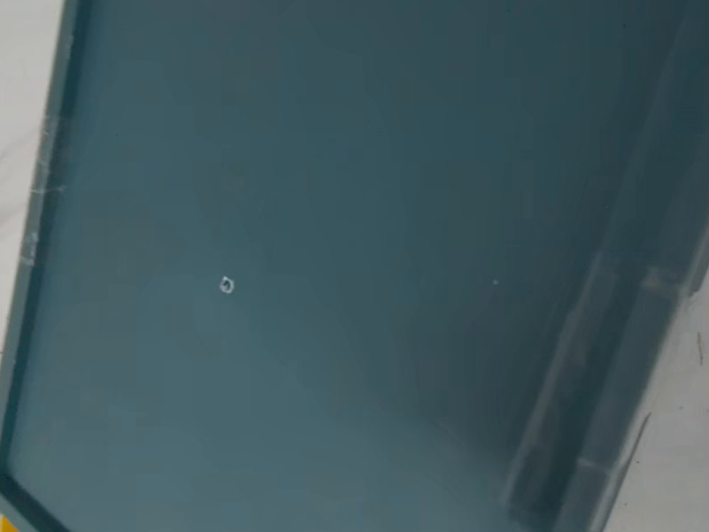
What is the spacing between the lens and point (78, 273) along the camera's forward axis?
0.18m

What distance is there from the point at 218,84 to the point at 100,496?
117 millimetres

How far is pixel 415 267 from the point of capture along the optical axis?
0.13m

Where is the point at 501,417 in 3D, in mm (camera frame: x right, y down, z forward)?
(27, 27, 115)

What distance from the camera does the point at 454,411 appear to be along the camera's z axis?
0.12 meters

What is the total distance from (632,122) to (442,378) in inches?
2.14

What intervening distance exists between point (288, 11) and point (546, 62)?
0.213 ft

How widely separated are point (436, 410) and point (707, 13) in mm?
77

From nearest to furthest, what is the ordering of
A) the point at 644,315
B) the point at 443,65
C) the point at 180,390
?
the point at 644,315, the point at 443,65, the point at 180,390

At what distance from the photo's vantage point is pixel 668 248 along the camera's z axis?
0.11 meters

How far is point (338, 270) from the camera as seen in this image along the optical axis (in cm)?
13.6

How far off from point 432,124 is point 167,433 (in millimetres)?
101

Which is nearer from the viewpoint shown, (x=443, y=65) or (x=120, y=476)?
(x=443, y=65)

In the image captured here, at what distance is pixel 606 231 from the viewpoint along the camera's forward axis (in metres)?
0.11

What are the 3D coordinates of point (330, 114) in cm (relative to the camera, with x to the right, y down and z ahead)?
(-0.6, -3.2, 14.3)

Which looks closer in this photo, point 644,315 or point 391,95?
point 644,315

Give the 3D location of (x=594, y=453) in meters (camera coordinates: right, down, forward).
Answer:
(0.042, 0.031, 0.108)

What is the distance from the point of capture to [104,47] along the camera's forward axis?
0.18 metres

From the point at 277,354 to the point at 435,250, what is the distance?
0.04 metres

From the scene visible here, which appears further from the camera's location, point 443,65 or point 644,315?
point 443,65

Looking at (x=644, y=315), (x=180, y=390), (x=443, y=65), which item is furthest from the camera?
(x=180, y=390)

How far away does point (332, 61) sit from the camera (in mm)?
144

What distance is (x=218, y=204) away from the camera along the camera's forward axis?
156 millimetres
